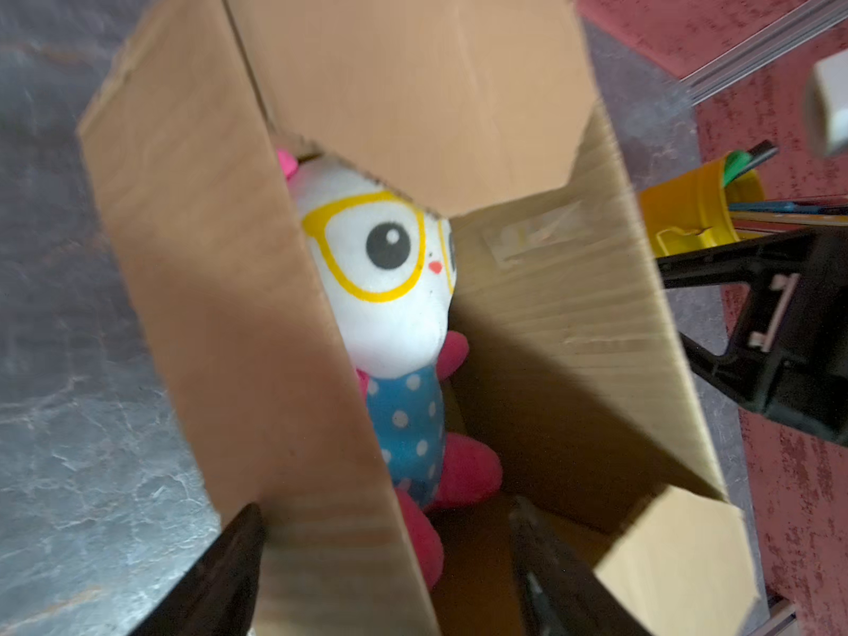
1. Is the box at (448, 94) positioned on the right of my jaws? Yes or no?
Yes
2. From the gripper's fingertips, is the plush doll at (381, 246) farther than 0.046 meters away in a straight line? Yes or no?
Yes
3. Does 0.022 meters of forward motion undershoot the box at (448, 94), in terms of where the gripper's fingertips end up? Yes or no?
Yes
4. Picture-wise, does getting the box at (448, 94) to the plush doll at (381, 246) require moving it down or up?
Down
